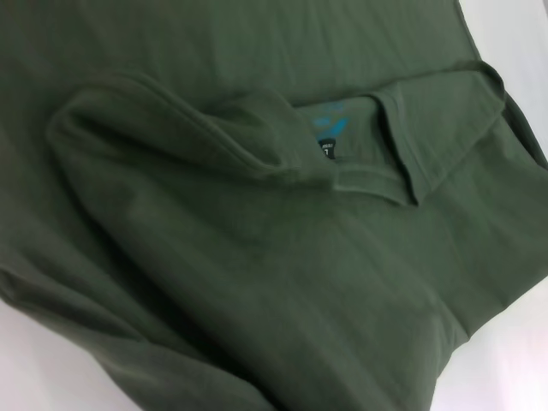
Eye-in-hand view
Say the depth of the spot at (158, 201). Report lengths in mm. Digits only.

239

What depth does the camera see the ribbed collar at (377, 175) at? Report lengths in mm. Digits only.

362

depth of the spot at (254, 39)
Report lengths in mm. Digits only.

314

What's the depth of the spot at (341, 173) in this frame? Report lengths in mm. Digits only.

334

What distance separates the spot at (180, 230) from the camera? Report lengths in mm. Digits only.

241

